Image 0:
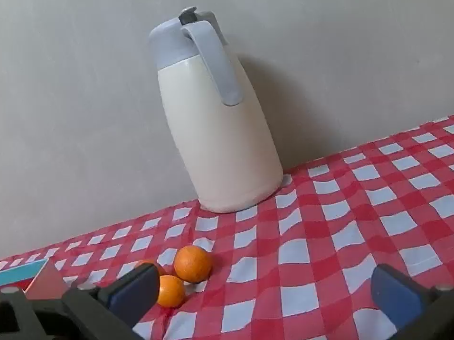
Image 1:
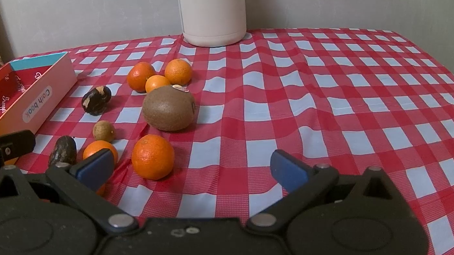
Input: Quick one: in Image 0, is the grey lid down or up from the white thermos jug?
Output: up
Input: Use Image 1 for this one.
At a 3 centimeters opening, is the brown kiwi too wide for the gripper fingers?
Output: yes
